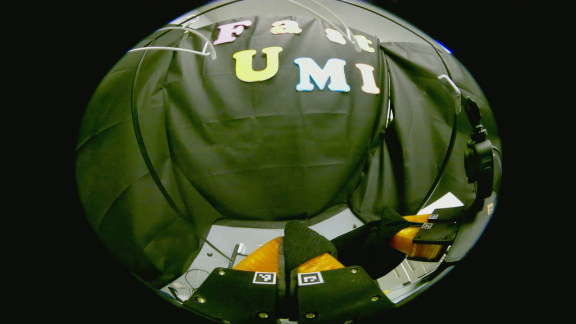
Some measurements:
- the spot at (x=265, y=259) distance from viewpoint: 3.4 inches.
